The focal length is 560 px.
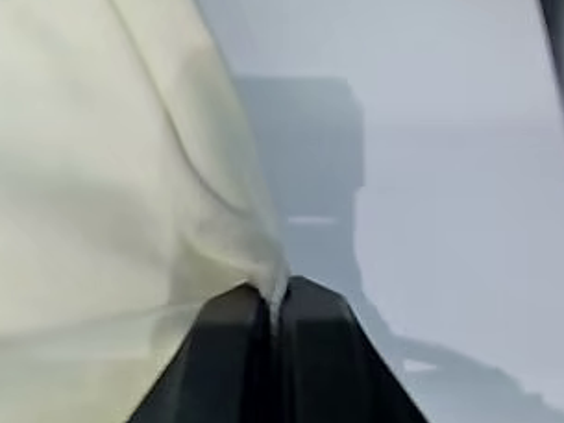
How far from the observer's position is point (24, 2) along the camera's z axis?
0.14m

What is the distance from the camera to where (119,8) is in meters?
0.13

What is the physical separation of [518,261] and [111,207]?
100mm

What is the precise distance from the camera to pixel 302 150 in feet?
0.48

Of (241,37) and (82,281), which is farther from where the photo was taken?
(241,37)

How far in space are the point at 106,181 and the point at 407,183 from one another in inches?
2.94

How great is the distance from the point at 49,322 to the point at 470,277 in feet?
0.32

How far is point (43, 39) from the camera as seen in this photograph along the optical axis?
0.13 meters

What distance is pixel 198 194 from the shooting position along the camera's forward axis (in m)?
0.12

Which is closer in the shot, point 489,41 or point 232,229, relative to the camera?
point 232,229

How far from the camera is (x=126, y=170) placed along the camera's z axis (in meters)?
0.12

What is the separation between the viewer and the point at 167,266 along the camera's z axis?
11.4 cm

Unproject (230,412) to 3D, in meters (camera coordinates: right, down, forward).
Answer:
(-0.006, 0.023, 0.062)

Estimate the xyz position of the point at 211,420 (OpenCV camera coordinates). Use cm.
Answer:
(-0.8, 2.4, 6.2)

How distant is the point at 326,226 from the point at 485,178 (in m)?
0.05

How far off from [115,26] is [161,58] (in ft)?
0.05

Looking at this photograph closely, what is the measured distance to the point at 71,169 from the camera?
0.398 ft

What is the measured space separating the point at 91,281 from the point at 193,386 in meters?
0.05

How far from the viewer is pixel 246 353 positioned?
0.07 metres

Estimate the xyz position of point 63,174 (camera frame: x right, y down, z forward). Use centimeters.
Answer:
(-4.5, -0.7, 12.1)
